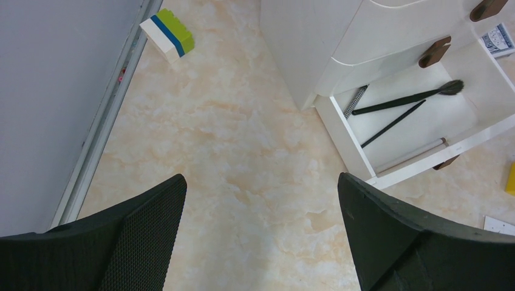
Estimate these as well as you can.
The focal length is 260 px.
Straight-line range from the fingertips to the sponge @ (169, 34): 33.3 cm.
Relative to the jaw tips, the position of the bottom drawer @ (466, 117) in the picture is higher.
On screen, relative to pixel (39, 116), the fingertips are lower.
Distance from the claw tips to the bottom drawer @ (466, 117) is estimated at 41.3 cm.
